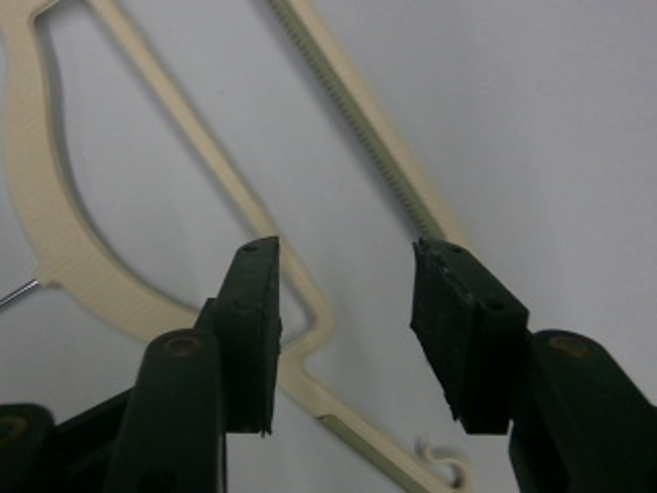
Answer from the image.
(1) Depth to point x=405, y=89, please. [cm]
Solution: About 17.1 cm from the camera.
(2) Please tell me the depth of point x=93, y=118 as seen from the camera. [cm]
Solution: 14.9 cm or so.
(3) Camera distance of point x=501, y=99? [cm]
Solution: That's 17.9 cm.
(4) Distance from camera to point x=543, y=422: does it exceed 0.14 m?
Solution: No.
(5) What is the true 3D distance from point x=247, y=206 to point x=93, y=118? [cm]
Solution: It comes to 6.0 cm.
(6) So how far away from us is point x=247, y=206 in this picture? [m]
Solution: 0.159 m.
